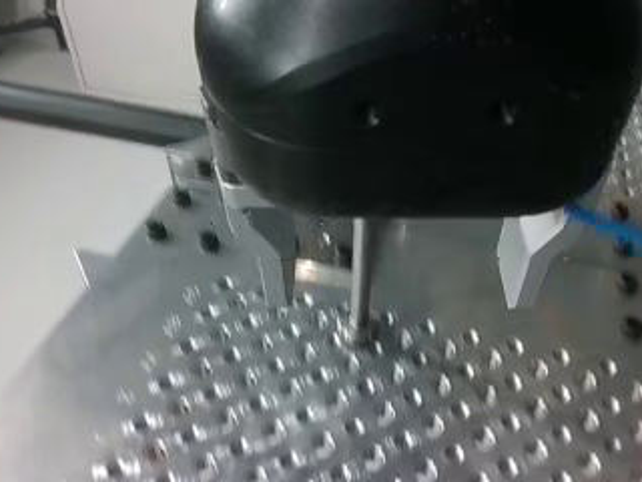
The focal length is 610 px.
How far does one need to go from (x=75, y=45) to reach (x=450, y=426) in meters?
1.814

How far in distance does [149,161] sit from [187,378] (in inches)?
56.13

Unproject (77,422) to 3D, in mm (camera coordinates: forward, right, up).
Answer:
(246, -96, -72)

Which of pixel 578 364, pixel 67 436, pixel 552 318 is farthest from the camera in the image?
pixel 552 318

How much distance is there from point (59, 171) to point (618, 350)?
1545 millimetres

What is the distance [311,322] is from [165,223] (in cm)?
10.8

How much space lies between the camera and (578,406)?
0.248 metres

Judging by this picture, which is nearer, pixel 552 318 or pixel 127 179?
pixel 552 318

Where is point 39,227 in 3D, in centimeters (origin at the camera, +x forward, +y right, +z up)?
(142.6, -63.7, 2.9)

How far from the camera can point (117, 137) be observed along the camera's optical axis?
48.7 cm

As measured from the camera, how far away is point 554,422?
0.795ft

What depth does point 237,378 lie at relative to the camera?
0.261m

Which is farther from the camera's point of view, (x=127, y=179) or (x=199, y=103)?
(x=199, y=103)

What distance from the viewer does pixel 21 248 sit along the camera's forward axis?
137.9 cm

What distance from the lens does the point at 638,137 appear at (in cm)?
41.1

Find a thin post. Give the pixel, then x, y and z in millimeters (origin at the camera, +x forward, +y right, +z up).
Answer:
[360, 272], at (251, 16, -13)

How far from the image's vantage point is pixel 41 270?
1332 mm

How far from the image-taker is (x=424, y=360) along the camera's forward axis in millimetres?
267
